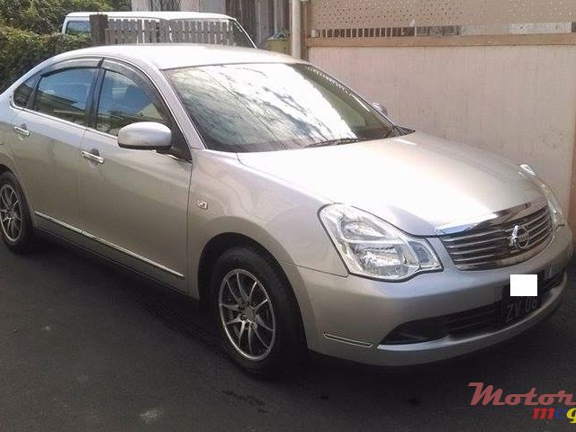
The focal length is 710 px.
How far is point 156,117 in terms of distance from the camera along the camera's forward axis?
4172mm

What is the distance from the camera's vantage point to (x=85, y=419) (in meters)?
3.30

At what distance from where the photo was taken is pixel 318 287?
126 inches

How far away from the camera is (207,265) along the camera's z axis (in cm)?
386

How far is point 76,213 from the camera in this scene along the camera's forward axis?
187 inches

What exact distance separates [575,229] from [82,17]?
31.8ft

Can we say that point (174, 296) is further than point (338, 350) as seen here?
Yes

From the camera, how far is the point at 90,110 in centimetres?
470

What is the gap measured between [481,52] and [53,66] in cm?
344

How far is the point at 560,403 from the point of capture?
3.45 meters

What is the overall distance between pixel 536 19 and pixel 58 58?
12.1ft

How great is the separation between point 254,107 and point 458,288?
1.71m

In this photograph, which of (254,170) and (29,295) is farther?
(29,295)

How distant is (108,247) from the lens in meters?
4.51

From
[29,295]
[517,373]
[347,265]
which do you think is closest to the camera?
[347,265]

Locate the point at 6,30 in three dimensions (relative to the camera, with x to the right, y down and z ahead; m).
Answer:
(-4.71, -3.11, 11.71)

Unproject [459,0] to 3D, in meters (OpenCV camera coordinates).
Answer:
(1.45, -1.83, 6.03)

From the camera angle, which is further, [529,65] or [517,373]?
[529,65]

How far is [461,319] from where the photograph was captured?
3.23 metres

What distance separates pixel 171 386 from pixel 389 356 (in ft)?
3.83

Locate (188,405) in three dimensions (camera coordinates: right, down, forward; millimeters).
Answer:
(-484, 922, 3428)

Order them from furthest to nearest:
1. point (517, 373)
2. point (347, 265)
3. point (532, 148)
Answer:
point (532, 148) > point (517, 373) > point (347, 265)

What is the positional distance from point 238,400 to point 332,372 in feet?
1.88
